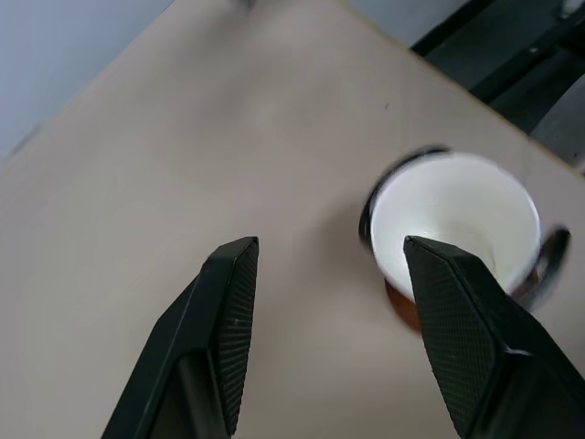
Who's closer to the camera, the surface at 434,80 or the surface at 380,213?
The surface at 380,213.
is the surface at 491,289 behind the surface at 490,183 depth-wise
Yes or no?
No.
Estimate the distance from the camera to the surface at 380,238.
Approx. 21.4 cm.
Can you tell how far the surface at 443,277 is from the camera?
Approx. 7.7 cm.
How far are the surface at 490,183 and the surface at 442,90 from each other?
Approx. 16.5 cm.
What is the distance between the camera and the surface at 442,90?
Approx. 33.3 cm.
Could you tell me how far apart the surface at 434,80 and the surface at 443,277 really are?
Approx. 31.7 cm.
